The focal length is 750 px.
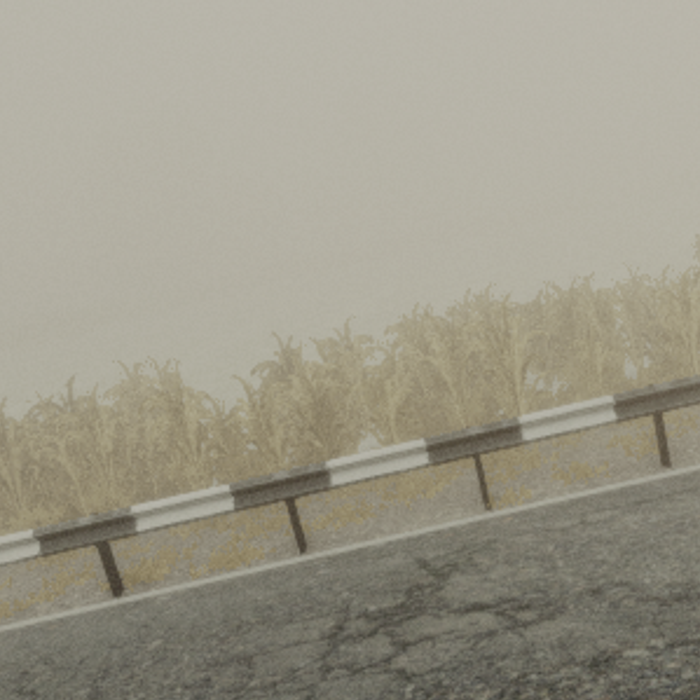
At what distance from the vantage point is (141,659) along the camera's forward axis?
6371 millimetres

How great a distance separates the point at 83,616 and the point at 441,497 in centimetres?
390

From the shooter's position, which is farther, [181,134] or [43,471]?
[181,134]

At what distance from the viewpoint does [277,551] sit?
840 centimetres

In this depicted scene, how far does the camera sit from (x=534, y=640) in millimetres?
4995

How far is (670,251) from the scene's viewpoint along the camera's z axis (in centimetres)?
2874

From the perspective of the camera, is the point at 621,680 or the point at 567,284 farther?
the point at 567,284

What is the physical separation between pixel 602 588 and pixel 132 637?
13.5 ft

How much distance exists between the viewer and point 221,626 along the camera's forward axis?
6570mm

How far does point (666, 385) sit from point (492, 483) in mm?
2349

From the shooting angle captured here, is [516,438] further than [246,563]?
No

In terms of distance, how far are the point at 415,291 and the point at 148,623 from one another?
32.7 m

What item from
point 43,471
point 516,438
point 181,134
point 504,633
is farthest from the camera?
point 181,134

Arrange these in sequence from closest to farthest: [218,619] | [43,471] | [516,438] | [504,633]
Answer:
[504,633] → [218,619] → [516,438] → [43,471]

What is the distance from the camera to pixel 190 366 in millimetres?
29672

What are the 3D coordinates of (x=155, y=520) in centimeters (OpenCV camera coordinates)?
(-192, 175, 791)

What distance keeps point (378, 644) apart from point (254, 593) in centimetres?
191
